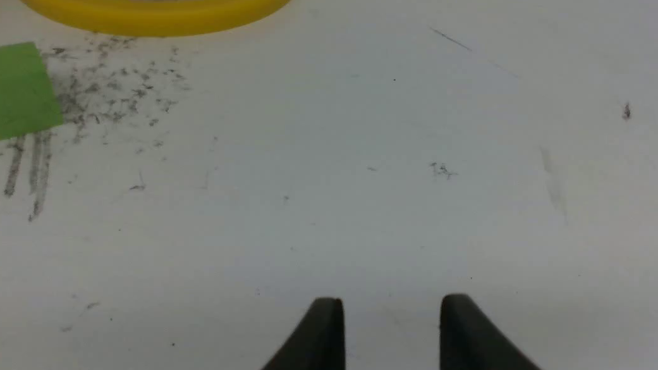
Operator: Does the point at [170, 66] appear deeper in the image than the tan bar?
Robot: not in frame
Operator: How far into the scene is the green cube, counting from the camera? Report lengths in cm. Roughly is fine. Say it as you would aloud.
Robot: twenty-seven centimetres
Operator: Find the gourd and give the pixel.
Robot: not in frame
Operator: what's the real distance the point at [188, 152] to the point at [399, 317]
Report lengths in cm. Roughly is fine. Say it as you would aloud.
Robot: thirteen centimetres
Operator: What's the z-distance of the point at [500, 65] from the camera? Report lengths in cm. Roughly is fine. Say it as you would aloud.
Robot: thirty-six centimetres
